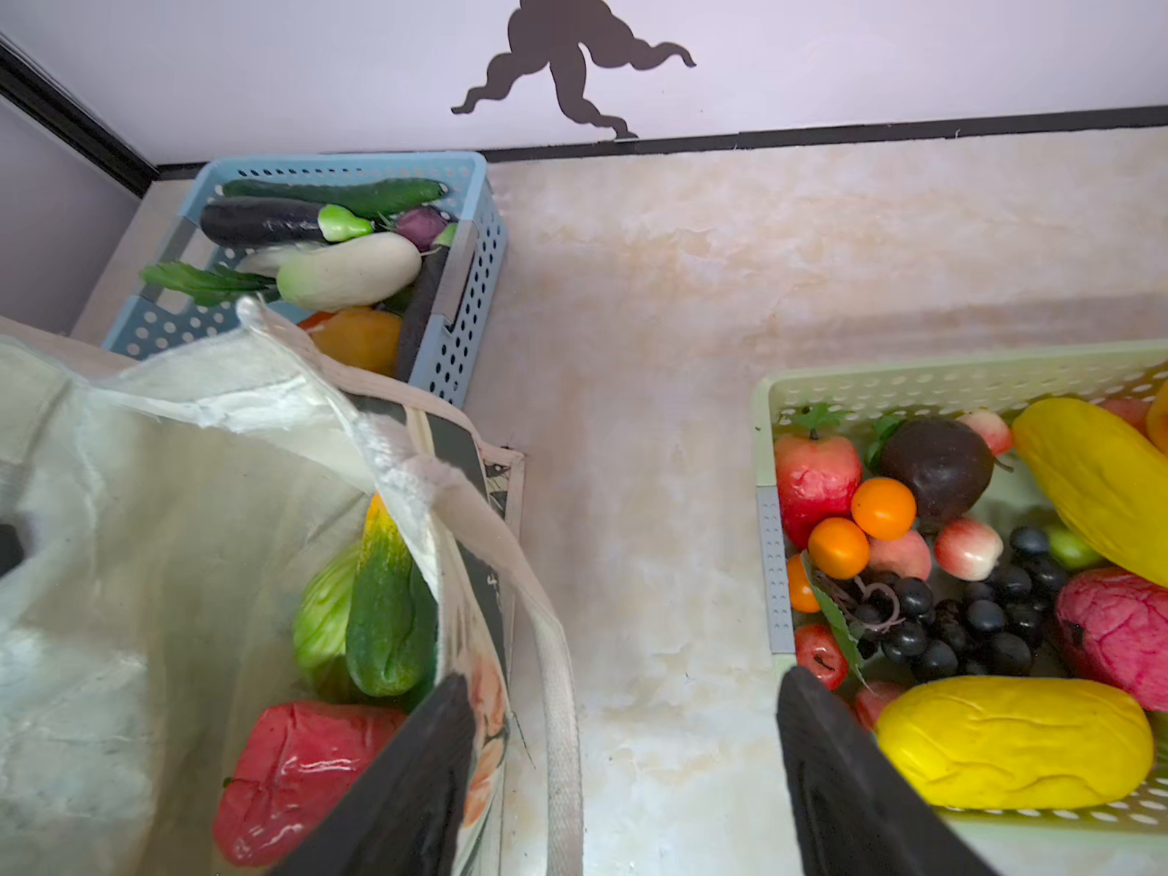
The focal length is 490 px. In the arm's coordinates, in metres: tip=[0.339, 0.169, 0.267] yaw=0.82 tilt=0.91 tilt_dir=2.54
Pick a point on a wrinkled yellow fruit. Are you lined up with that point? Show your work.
Wrinkled yellow fruit: pixel (991, 743)
Going straight down, the gripper lands at: (693, 667)
Offset right in the image ≈ 0.132 m
Offset up in the image ≈ -0.027 m
Image right, in the arm's axes = (cos(yaw), sin(yaw)) = (cos(0.82), sin(0.82)) = (0.682, 0.731)
Image up, in the arm's axes = (-sin(yaw), cos(yaw)) = (-0.731, 0.682)
Move = offset right × image right + offset up × image up = 0.132 × (0.682, 0.731) + (-0.027) × (-0.731, 0.682) = (0.110, 0.078) m
Goal = tip + move = (0.339, 0.169) + (0.110, 0.078) = (0.449, 0.247) m
Distance to move = √(0.110² + 0.078²) = 0.135 m
Lined up (within 0.02 m)? 0.135 ≥ 0.02, so no
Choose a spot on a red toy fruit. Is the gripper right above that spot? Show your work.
Red toy fruit: pixel (816, 463)
Going straight down, the gripper lands at: (693, 667)
Offset right in the image ≈ 0.084 m
Offset up in the image ≈ 0.106 m
Image right, in the arm's axes = (cos(yaw), sin(yaw)) = (cos(0.82), sin(0.82)) = (0.682, 0.731)
Image up, in the arm's axes = (-sin(yaw), cos(yaw)) = (-0.731, 0.682)
Move = offset right × image right + offset up × image up = 0.084 × (0.682, 0.731) + 0.106 × (-0.731, 0.682) = (-0.020, 0.134) m
Goal = tip + move = (0.339, 0.169) + (-0.020, 0.134) = (0.319, 0.303) m
Distance to move = √((-0.020)² + 0.134²) = 0.135 m
Lined up (within 0.02 m)? 0.135 ≥ 0.02, so no
